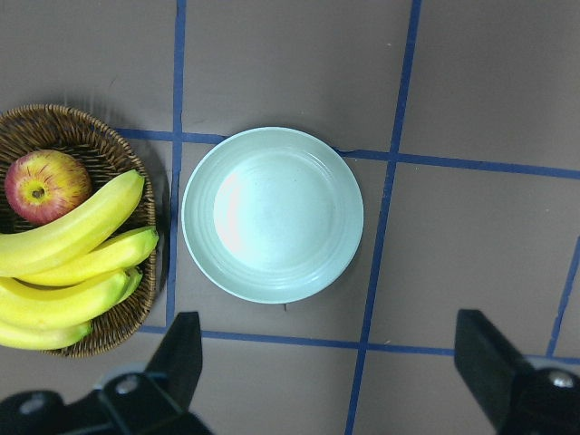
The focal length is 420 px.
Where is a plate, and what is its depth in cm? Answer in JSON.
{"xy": [273, 219], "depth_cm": 48.0}
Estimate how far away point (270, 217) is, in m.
0.479
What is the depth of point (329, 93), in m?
0.455
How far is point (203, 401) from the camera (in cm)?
54.0
